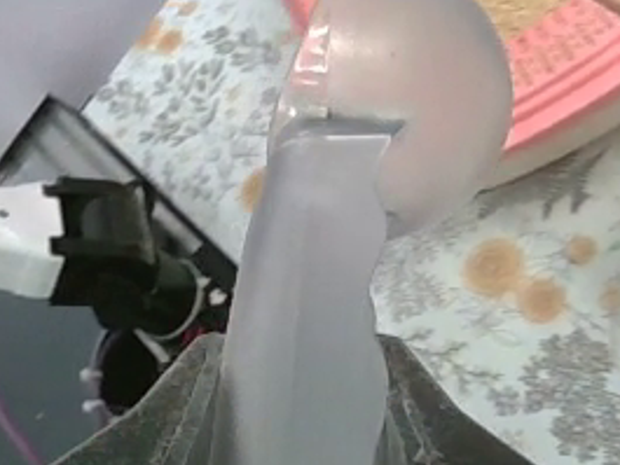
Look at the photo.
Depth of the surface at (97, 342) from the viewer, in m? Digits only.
0.763
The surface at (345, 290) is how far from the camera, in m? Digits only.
0.136
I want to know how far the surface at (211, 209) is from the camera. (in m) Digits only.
0.750
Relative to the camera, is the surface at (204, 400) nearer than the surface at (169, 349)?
yes
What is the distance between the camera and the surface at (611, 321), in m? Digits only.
0.537
